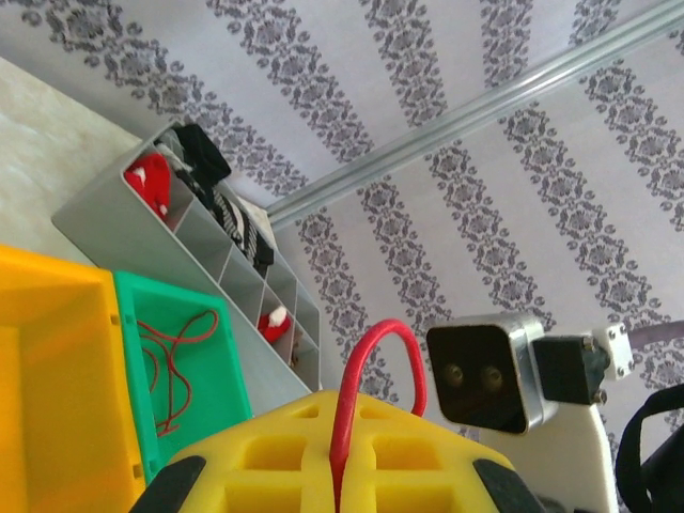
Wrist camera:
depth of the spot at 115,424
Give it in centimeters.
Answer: Its depth is about 23.4 centimeters.
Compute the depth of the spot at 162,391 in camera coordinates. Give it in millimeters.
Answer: It's about 359 millimeters away.
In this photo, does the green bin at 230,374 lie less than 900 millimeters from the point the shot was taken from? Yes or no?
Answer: Yes.
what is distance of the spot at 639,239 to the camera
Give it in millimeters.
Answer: 604 millimeters.
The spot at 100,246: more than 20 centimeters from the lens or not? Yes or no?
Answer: Yes.
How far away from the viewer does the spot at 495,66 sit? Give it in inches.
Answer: 25.4 inches, roughly.
